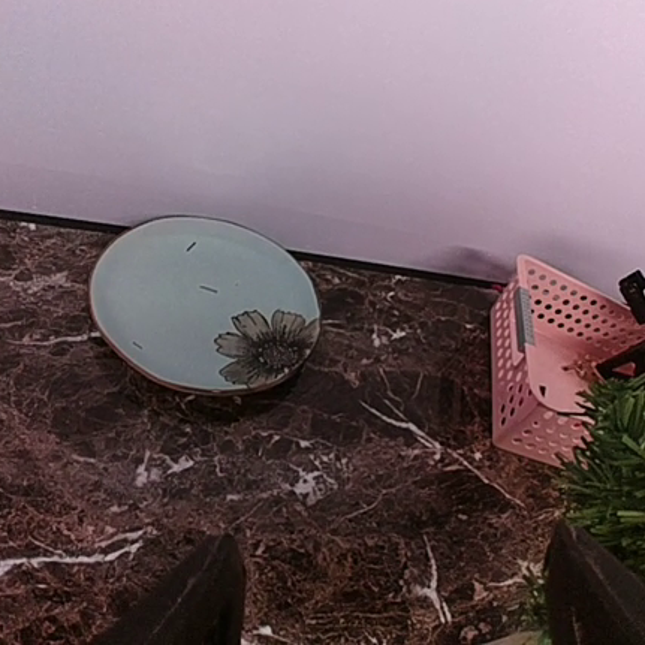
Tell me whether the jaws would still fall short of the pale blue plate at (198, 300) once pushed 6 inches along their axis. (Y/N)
Y
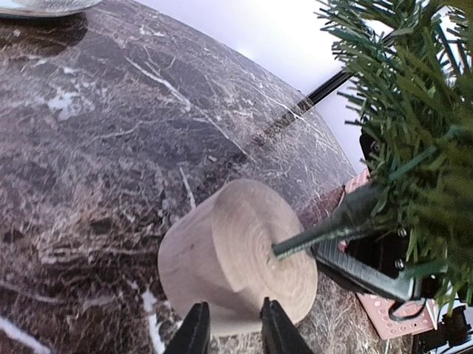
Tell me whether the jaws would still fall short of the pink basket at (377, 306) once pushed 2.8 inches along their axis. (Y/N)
Y
